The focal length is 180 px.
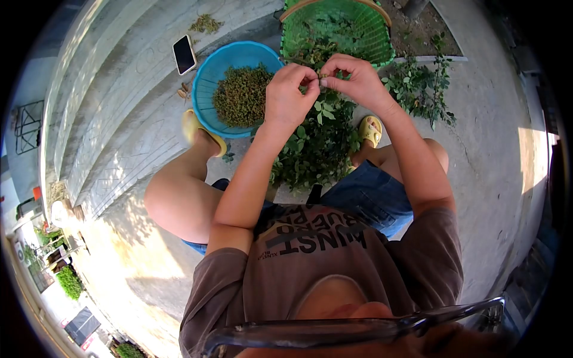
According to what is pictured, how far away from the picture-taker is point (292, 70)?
0.758 feet

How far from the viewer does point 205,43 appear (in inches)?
18.02

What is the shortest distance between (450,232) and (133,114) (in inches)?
44.47

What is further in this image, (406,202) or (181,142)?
(181,142)

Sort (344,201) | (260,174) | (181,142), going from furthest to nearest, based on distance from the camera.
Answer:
(181,142)
(344,201)
(260,174)

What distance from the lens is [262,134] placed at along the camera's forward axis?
281 mm

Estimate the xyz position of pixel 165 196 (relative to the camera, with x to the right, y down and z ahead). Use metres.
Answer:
(-0.215, 0.018, 0.290)

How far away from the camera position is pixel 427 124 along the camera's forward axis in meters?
0.68

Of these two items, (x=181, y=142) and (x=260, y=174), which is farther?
(x=181, y=142)

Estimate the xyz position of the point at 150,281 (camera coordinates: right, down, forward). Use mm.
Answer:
(-1439, 1031, 1421)

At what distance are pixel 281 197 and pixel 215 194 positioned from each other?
1.721 feet

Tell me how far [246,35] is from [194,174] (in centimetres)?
54.3

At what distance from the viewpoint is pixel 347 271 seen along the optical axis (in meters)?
0.23

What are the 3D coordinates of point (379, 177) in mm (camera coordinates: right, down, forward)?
(229, -21, 392)

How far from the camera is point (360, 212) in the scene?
0.40 meters

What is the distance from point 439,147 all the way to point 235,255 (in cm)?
43.7

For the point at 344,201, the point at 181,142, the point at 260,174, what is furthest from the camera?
the point at 181,142

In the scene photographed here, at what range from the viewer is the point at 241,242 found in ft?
0.96

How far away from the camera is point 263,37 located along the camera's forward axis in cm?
55.4

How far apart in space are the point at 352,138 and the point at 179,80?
780 millimetres

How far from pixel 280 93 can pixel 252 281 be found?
0.851ft

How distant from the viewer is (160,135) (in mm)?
757
